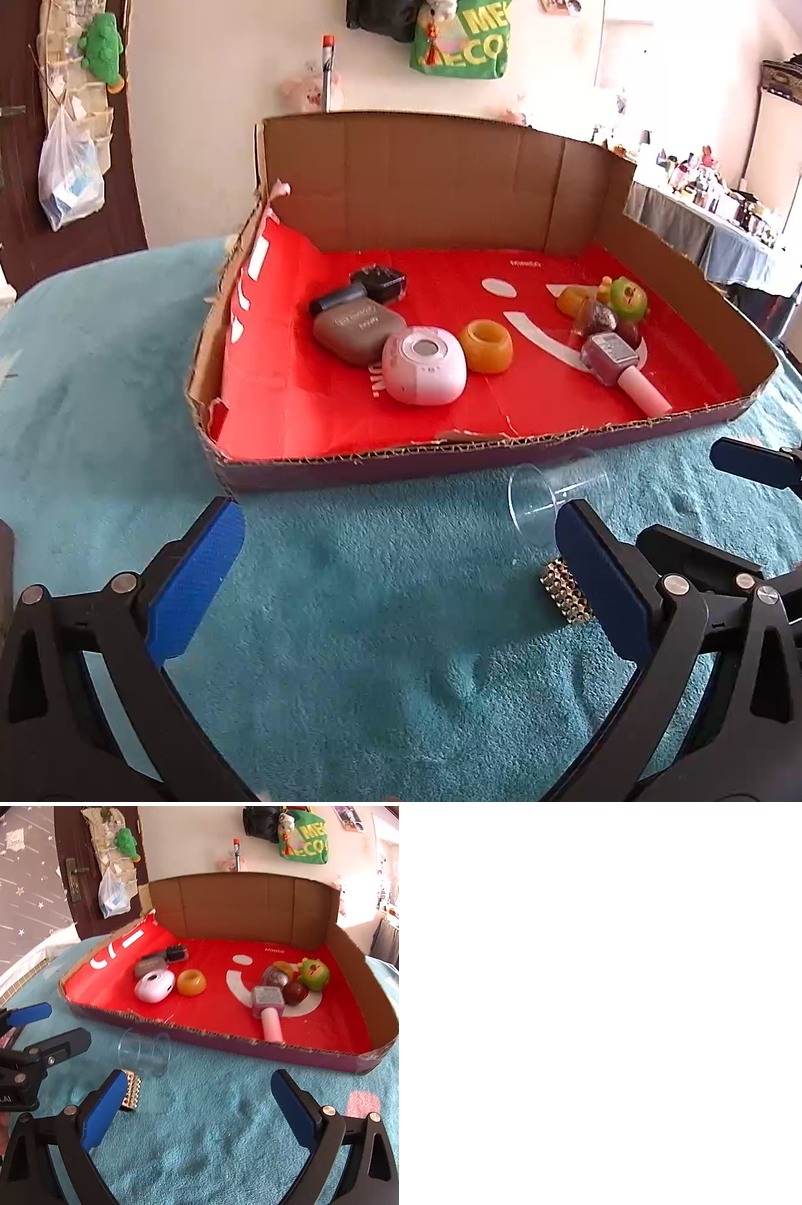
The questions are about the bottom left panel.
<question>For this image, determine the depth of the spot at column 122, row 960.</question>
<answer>Approximately 0.289 meters</answer>
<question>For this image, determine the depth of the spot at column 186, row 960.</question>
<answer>Approximately 0.306 meters</answer>
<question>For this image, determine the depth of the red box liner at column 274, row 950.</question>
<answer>Approximately 0.316 meters</answer>
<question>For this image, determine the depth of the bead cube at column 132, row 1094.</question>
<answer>Approximately 0.130 meters</answer>
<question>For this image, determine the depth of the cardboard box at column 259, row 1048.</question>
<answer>Approximately 0.135 meters</answer>
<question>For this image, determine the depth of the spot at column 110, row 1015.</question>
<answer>Approximately 0.172 meters</answer>
